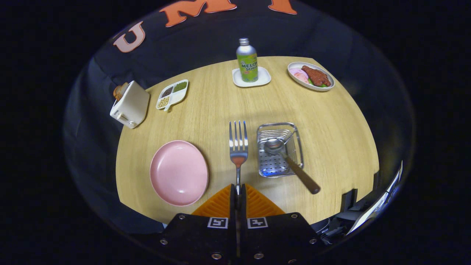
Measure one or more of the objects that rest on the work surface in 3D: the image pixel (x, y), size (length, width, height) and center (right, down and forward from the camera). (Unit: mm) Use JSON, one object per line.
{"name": "pink plate", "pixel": [178, 171], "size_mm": [215, 197, 23], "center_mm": [-169, 129, 293]}

